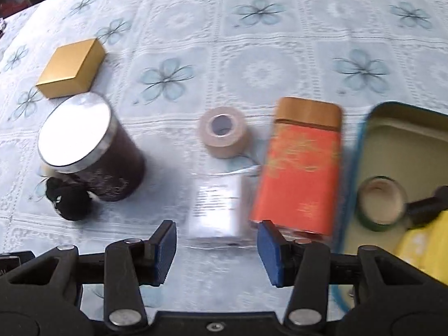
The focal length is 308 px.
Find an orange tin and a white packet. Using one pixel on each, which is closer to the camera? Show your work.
Orange tin: pixel (300, 176), depth: about 22.2 cm
White packet: pixel (216, 209), depth: about 25.9 cm
Comparison: 22.2 < 25.9
Answer: orange tin
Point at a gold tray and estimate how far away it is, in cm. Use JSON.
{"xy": [419, 135], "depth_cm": 27.6}
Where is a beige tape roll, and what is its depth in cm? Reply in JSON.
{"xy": [224, 131], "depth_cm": 30.4}
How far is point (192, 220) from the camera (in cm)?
26.4
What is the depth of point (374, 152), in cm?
27.8
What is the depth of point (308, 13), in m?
0.404
